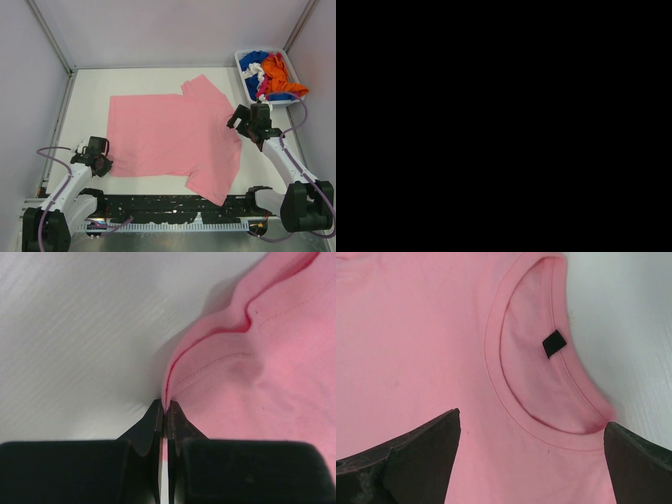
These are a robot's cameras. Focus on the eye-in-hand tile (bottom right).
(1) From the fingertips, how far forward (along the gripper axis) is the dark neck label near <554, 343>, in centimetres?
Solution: 10.2 cm or so.
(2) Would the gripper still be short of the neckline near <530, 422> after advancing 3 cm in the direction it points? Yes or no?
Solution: Yes.
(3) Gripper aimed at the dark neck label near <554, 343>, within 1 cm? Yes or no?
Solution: No.
